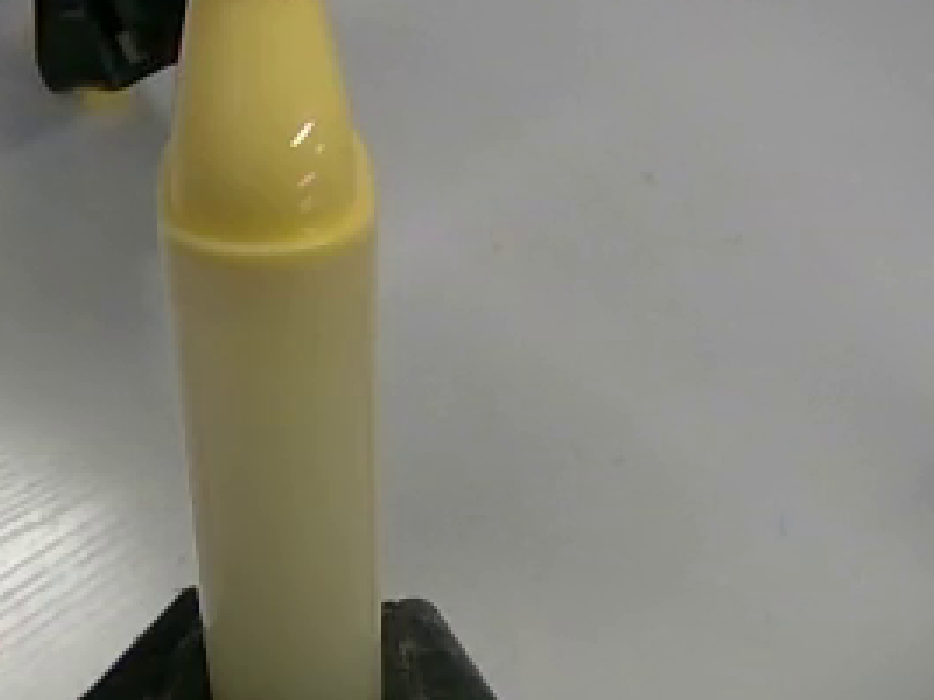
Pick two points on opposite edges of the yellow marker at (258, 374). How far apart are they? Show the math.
Physical size ≈ 1.3 cm
Endpoints: (182, 376), (375, 372)
Size in pixels = sqrt((375 - 182)^2 + (376 - 372)^2) = 193 px
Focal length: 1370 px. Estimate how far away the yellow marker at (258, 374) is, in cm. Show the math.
Distance from the camera = focal length * physical size / size in pixels = 1370 * 1.3 / 193 = 9.2 cm
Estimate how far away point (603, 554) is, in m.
0.467
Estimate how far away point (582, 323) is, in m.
0.506
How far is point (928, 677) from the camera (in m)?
0.489
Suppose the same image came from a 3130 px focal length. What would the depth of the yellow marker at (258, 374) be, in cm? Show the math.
Distance from the camera = focal length * physical size / size in pixels = 3130 * 1.3 / 193 = 21.1 cm
